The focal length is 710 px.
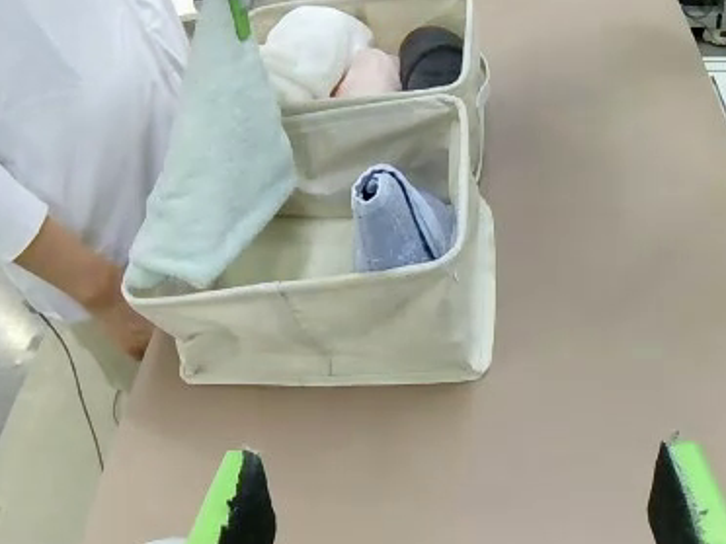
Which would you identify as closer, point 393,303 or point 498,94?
point 393,303

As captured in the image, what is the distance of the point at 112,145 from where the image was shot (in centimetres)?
75.1

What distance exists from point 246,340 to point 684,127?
532 millimetres

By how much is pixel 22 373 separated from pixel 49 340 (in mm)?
135

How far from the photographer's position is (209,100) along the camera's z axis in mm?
537

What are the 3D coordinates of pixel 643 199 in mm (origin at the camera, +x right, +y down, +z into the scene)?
(280, -73, 667)

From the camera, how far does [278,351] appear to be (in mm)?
569

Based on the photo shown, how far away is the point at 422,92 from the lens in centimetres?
63.0

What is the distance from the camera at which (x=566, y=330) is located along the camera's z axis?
58.3cm

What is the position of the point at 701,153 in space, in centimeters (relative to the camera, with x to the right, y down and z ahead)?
(36.4, -13.1, 69.7)

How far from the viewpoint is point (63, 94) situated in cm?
68.5

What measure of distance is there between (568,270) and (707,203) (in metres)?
0.17

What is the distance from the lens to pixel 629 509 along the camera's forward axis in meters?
0.47

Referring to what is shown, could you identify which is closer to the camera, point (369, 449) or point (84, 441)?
point (369, 449)

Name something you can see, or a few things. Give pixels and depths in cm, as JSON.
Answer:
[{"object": "table", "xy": [639, 188], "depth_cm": 67.9}]

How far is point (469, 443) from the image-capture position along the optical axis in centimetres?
53.3

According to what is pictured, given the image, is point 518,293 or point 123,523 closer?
point 123,523

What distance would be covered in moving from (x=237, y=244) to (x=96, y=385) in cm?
144.7
